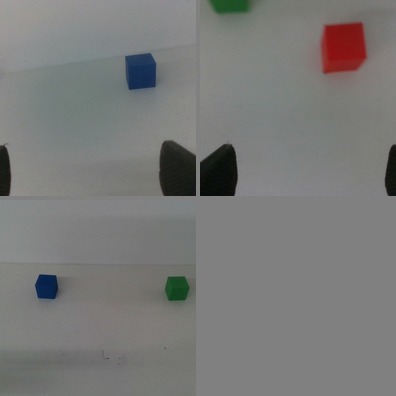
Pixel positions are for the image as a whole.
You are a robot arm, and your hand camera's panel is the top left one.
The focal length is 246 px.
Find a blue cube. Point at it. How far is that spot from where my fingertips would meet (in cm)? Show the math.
Where the fingertips would meet: at (84, 162), depth ≈ 11.9 cm
Blue cube: at (141, 70), depth ≈ 44.6 cm
Ahead = object depth - fingertip depth = 44.6 - 11.9 = 32.7 cm
Right of the fingertips ≈ 11.3 cm
Down from the fingertips ≈ -8.0 cm
Distance = √(ahead² + right² + down²) = √(32.7² + 11.3² + (-8.0)²) = 35.5 cm
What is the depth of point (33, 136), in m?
0.405
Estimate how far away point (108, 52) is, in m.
0.612
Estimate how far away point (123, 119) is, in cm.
40.6
